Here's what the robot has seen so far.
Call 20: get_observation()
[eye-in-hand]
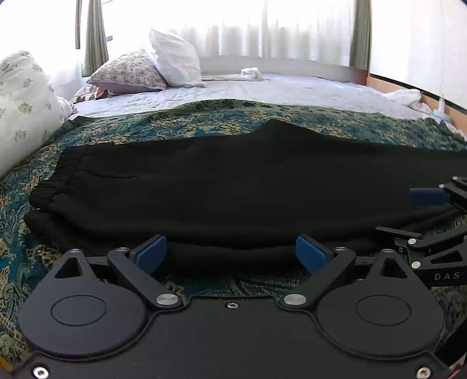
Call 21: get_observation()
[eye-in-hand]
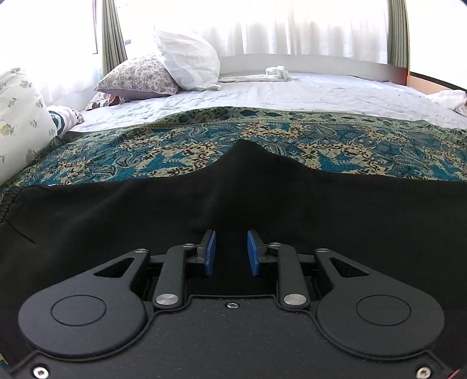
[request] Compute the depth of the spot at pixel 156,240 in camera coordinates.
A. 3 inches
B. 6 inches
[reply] B
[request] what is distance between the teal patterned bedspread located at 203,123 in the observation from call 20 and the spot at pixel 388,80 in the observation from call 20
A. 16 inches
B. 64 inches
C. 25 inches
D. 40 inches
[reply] B
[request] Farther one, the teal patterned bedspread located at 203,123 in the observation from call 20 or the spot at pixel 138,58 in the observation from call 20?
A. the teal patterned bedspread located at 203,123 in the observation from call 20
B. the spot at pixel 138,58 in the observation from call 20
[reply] B
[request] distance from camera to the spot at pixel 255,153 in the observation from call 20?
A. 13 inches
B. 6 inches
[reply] A
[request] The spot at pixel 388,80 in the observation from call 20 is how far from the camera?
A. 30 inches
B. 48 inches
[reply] B
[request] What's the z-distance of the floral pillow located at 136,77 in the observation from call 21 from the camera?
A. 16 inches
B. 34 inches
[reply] B
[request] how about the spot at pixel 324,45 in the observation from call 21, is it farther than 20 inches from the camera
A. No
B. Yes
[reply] B
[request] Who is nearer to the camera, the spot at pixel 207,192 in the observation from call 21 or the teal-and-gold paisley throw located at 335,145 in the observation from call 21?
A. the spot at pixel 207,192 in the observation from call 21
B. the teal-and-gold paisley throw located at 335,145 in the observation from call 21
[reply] A
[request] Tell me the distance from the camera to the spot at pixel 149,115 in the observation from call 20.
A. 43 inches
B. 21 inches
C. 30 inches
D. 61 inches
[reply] B
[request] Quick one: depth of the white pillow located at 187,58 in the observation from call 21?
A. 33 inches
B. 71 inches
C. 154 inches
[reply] A
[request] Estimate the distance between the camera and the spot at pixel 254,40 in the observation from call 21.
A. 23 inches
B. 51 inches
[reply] B
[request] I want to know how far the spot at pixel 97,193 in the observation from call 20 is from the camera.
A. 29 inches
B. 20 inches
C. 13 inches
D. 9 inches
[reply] D
